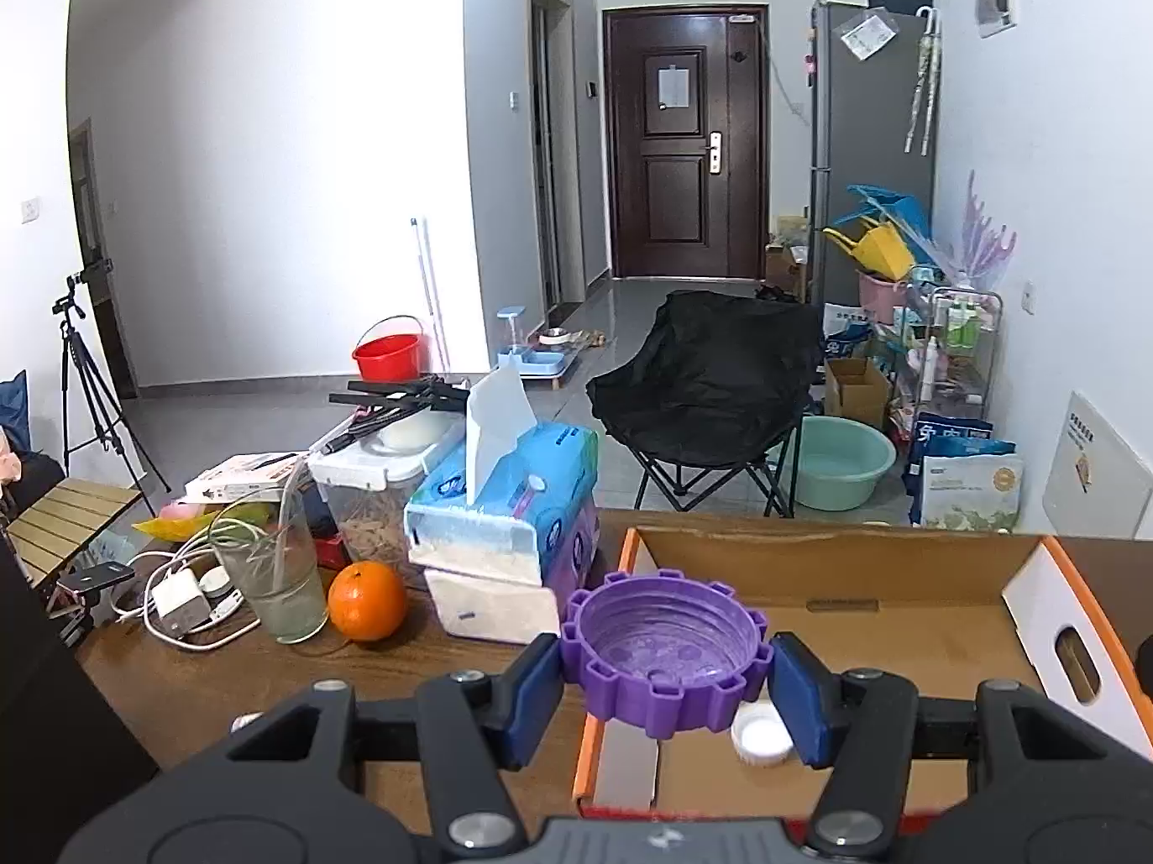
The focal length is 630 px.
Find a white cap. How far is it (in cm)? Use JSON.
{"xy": [762, 735], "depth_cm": 35.6}
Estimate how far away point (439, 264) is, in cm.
250.2
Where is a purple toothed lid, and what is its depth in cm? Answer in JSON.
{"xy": [668, 660], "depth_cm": 15.4}
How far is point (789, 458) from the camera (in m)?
1.796
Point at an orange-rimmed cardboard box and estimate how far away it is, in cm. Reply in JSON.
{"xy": [1084, 597], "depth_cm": 36.6}
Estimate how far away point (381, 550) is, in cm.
48.1
